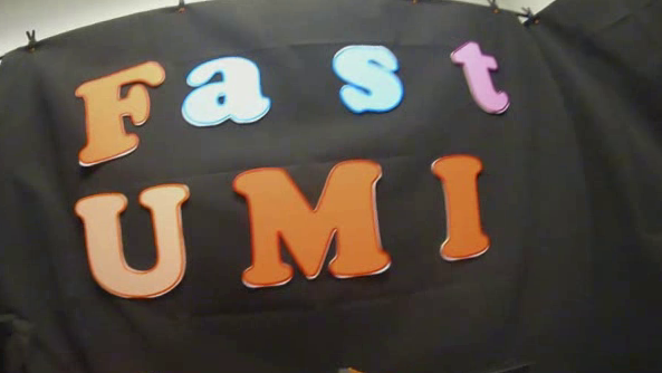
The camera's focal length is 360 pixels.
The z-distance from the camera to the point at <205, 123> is 87.7cm.
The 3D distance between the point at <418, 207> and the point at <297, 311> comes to 42.9cm.
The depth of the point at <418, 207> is 92.4cm.
